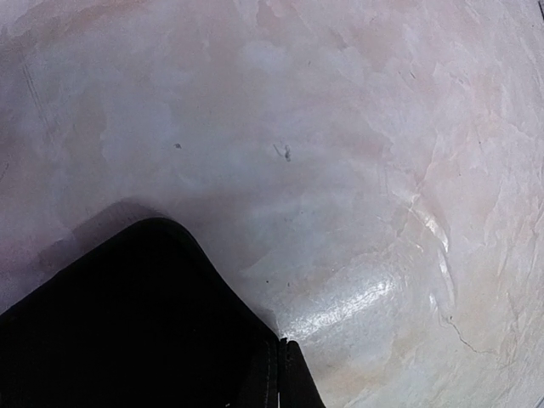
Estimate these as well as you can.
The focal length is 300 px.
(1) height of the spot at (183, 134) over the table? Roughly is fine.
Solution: It's 0 mm up.
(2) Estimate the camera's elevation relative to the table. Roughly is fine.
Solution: It's 98 mm up.
